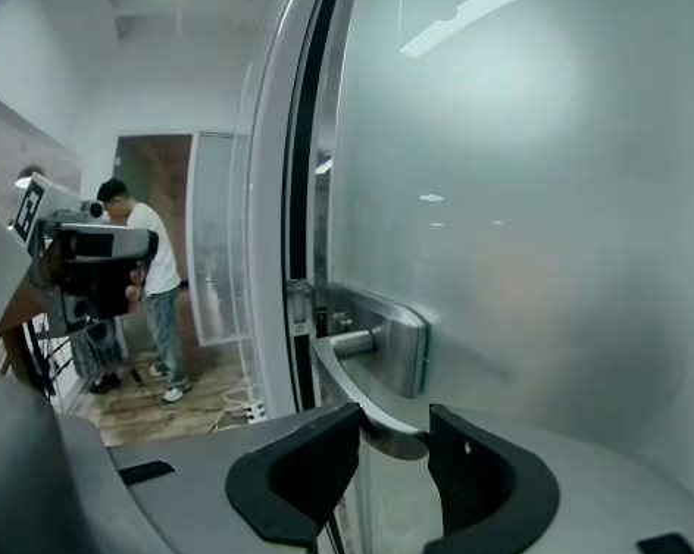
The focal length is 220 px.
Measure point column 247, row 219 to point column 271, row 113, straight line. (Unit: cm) 12.8 cm
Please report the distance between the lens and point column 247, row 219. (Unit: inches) 10.1 in
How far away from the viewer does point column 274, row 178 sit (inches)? 9.6 in
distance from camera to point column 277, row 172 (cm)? 24.3 cm
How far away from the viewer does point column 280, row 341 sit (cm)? 26.6 cm
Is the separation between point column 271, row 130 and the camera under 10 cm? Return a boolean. false
